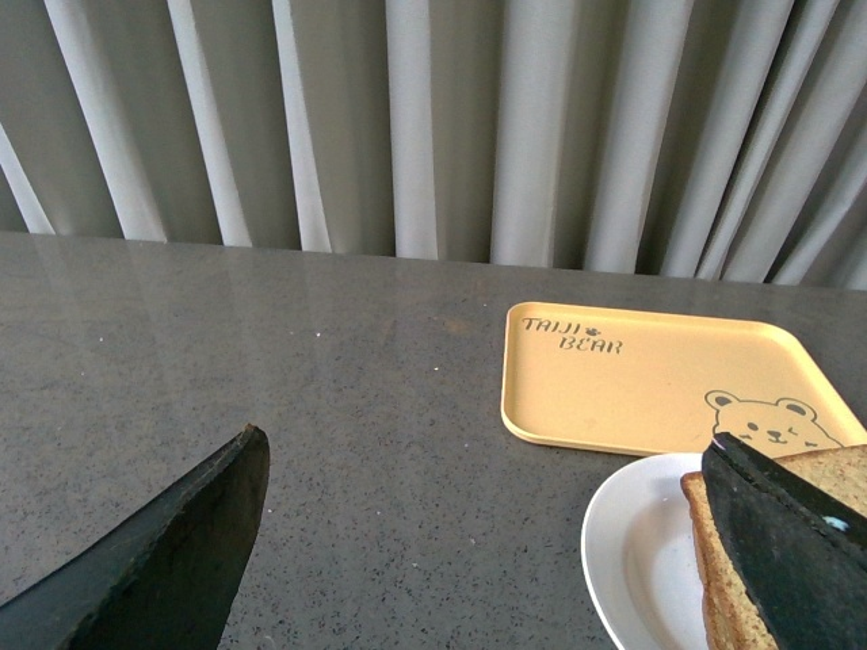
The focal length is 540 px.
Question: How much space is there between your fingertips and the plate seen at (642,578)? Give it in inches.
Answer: 11.7 in.

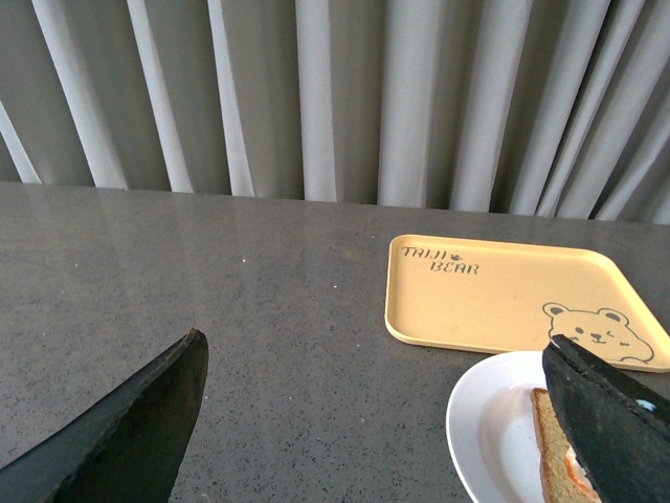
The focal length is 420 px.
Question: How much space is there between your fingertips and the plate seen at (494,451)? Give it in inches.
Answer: 11.6 in.

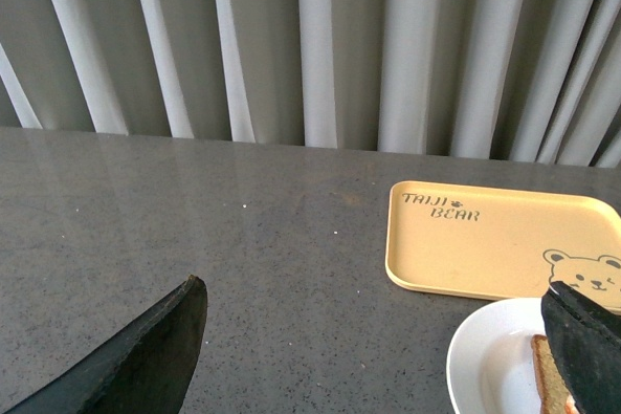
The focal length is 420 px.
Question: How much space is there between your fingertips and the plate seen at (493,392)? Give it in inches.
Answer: 11.8 in.

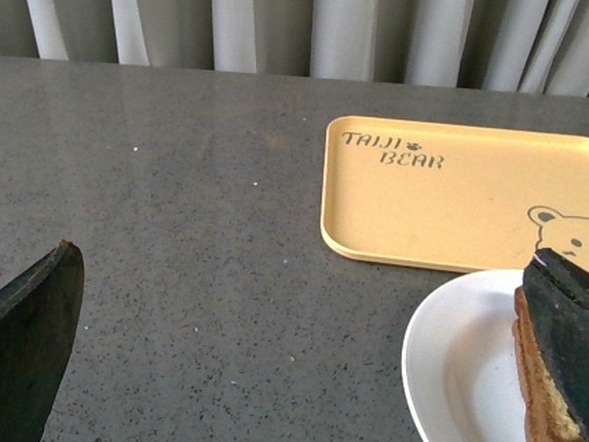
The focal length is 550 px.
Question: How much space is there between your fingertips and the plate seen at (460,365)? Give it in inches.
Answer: 12.0 in.

